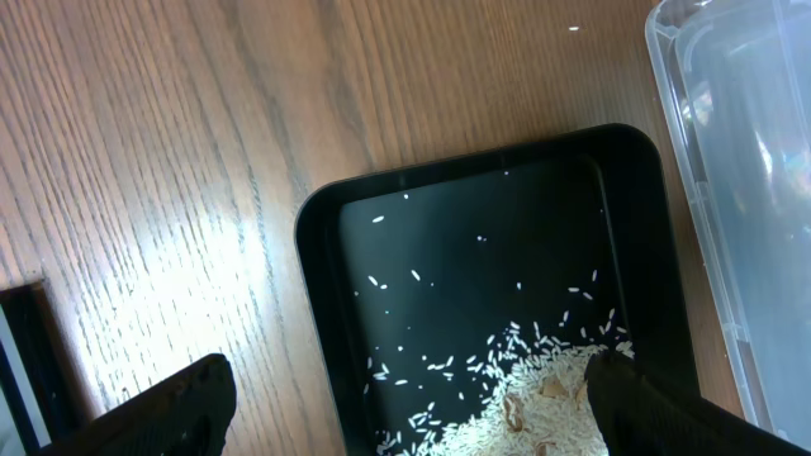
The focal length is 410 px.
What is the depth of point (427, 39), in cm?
23.7
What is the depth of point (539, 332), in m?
0.248
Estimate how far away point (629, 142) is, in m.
0.215
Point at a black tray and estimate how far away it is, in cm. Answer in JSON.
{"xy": [561, 200], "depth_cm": 24.6}
